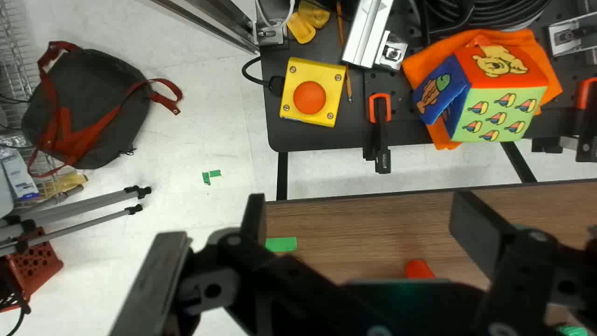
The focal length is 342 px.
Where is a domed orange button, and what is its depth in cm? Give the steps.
Position in the image: (309, 97)
Opposite edges: (292, 97), (326, 97)
Size in pixels = 326 - 292 = 34 px
Actual size ≈ 3.9 cm
Distance = focal length * actual size / size in pixels = 342 * 3.9 / 34 = 39.2 cm
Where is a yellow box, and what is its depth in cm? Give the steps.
Position in the image: (323, 72)
Opposite edges: (306, 123), (318, 62)
Size in pixels = sqrt((318 - 306)^2 + (123 - 62)^2) = 62 px
Actual size ≈ 7.8 cm
Distance = focal length * actual size / size in pixels = 342 * 7.8 / 62 = 43.0 cm
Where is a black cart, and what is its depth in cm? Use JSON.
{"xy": [317, 137], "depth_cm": 50.9}
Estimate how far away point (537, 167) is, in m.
1.176
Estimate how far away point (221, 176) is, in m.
1.312
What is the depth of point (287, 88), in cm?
43.6
